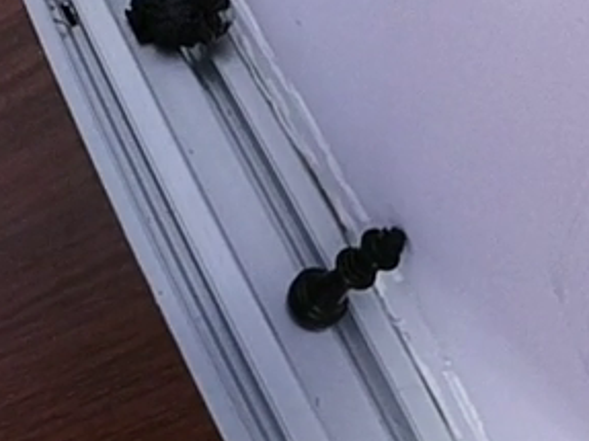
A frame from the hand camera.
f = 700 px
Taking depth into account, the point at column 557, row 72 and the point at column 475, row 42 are 22 millimetres apart.
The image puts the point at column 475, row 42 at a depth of 121 millimetres.
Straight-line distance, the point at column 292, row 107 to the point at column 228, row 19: 46 millimetres.
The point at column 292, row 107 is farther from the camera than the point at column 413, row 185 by 56 millimetres.
